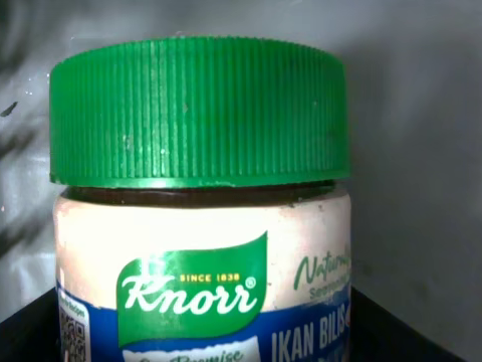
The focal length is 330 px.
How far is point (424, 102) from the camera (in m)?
0.12
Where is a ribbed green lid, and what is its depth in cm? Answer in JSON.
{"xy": [185, 112], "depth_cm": 5.5}
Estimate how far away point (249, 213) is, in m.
0.06
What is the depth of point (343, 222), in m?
0.07
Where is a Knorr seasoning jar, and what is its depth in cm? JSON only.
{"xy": [201, 150], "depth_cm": 5.6}
